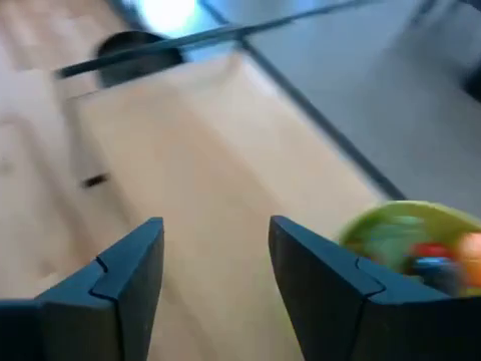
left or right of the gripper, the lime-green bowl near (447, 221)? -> right
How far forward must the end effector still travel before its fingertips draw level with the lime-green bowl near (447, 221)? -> roughly 8.0 cm
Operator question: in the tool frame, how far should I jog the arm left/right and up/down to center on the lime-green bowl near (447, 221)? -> 14.5 cm right; 3.8 cm down
